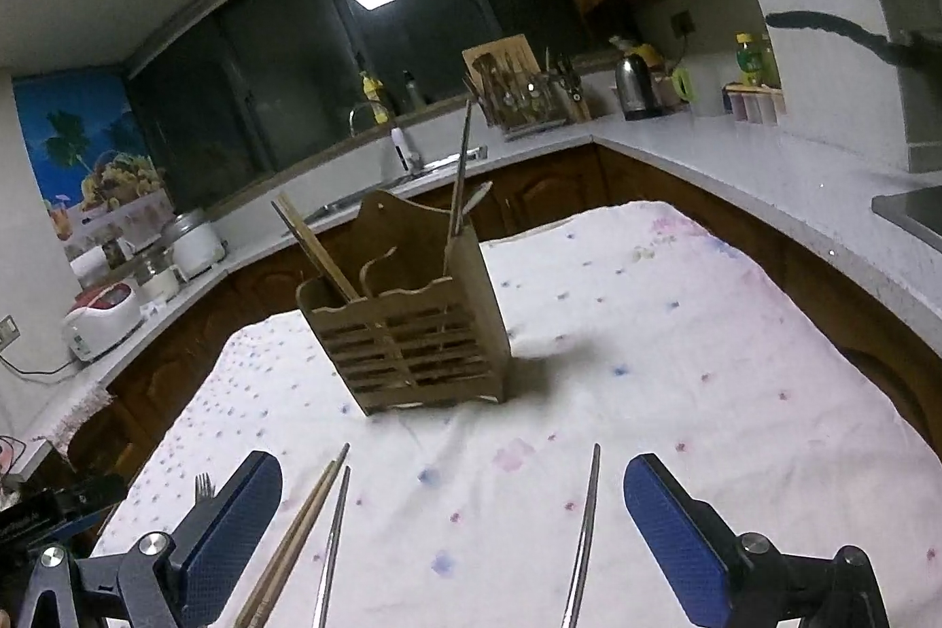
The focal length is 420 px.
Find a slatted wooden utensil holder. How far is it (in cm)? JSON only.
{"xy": [424, 336], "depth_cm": 32.6}
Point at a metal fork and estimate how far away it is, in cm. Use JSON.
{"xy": [204, 480], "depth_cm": 38.0}
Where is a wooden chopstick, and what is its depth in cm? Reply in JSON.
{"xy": [257, 609], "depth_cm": 22.9}
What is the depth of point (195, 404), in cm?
57.0
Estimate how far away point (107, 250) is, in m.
1.401
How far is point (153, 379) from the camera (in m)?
1.042
